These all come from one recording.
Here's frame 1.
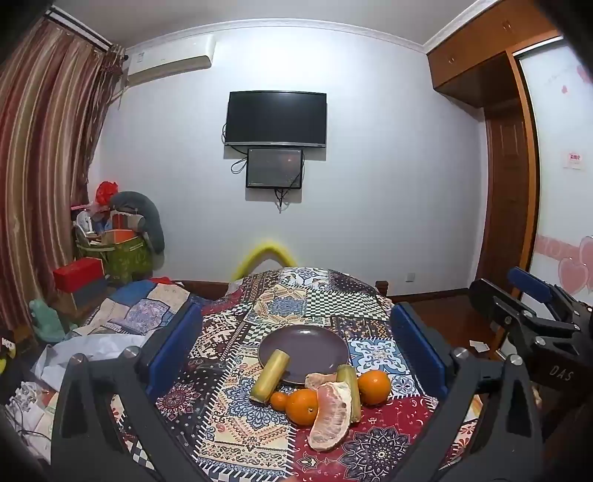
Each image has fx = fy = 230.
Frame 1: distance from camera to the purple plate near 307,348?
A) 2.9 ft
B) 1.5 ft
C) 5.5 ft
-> B)
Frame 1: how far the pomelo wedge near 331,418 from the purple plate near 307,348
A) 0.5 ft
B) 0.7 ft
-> B)
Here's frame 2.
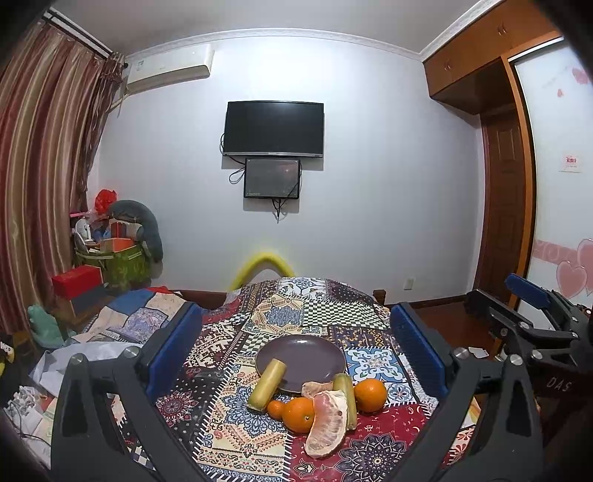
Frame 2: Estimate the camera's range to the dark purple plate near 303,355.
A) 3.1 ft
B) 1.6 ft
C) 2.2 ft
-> B)
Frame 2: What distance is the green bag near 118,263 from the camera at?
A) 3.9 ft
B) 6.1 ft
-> A)
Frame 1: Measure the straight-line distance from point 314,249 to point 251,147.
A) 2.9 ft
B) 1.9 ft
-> A)
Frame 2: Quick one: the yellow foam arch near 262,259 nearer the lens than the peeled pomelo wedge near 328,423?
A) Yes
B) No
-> B)
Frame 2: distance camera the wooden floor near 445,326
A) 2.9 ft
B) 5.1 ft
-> B)
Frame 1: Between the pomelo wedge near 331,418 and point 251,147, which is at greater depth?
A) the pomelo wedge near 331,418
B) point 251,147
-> B)
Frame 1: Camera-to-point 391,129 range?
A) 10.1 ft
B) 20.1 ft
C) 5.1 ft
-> C)
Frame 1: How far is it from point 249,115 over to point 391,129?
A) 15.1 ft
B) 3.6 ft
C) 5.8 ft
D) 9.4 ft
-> B)
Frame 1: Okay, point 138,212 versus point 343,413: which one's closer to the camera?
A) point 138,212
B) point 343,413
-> B)
